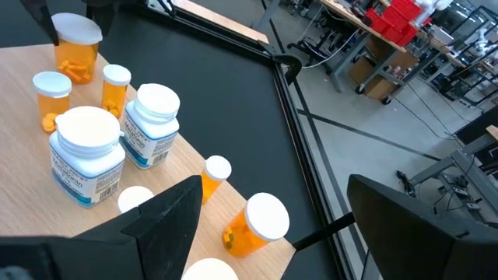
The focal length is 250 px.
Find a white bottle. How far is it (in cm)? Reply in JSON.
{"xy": [151, 123], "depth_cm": 23.4}
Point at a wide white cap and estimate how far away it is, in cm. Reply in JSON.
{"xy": [78, 30], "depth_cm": 26.2}
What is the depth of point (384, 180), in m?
2.34
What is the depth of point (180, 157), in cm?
30.7
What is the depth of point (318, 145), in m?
2.18
